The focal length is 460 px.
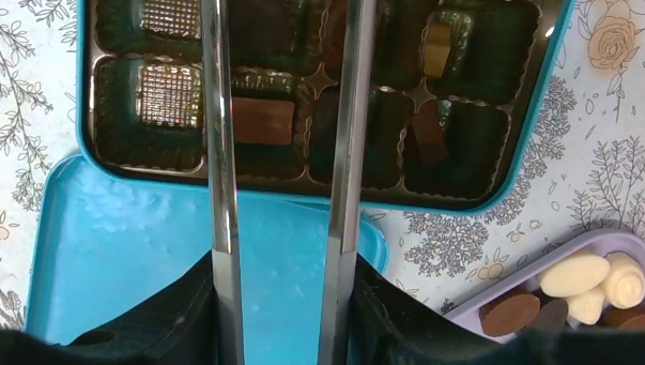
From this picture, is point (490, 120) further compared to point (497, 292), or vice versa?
point (497, 292)

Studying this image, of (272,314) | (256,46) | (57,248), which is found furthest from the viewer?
(272,314)

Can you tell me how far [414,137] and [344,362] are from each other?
0.414 ft

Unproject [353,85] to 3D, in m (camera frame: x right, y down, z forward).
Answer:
(0.006, -0.020, 0.098)

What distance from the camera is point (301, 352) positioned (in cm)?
28.5

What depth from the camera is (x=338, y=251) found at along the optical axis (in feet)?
0.325

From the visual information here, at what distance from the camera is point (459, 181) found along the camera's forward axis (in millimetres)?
216

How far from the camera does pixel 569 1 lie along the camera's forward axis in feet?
0.610

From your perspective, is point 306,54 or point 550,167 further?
point 550,167

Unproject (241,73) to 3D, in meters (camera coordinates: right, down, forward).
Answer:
(-0.035, -0.046, 0.194)

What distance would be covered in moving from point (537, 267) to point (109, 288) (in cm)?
24.9

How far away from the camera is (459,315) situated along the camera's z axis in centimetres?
28.6

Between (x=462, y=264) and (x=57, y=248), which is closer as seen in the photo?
(x=57, y=248)

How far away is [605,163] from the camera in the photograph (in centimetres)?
28.2

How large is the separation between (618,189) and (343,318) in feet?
0.834

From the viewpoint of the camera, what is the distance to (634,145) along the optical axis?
0.281 m

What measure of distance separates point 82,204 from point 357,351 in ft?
0.623

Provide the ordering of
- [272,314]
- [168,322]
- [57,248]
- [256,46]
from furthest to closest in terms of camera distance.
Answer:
1. [272,314]
2. [57,248]
3. [256,46]
4. [168,322]

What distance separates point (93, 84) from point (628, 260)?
31.3cm

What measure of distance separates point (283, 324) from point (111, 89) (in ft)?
0.558

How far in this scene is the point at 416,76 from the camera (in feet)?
0.648

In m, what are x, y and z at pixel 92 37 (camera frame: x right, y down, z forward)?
(-0.081, -0.051, 0.158)

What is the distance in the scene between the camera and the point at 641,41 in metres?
0.259
